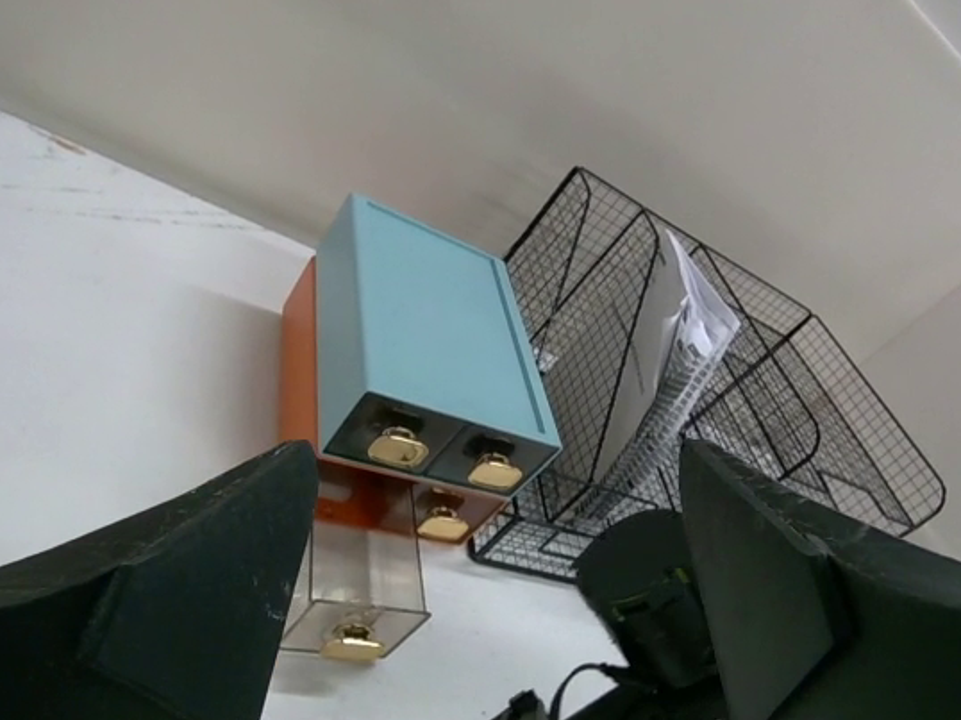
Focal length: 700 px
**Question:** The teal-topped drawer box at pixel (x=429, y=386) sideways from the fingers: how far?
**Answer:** Close to 2.1 inches to the left.

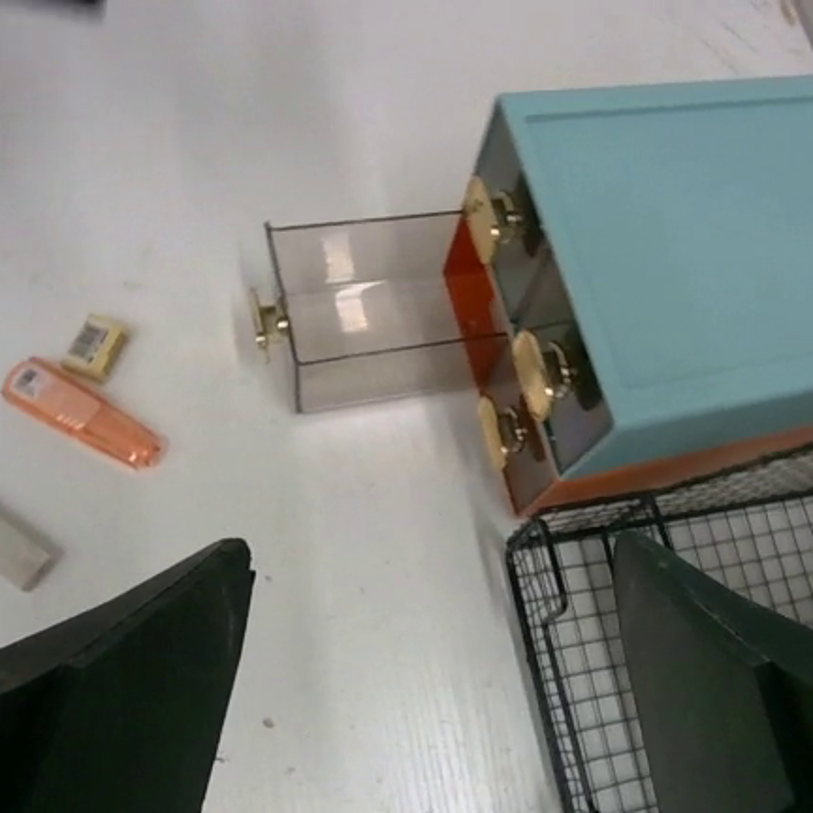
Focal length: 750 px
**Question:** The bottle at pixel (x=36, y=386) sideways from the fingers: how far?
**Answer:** Close to 8.2 inches to the left.

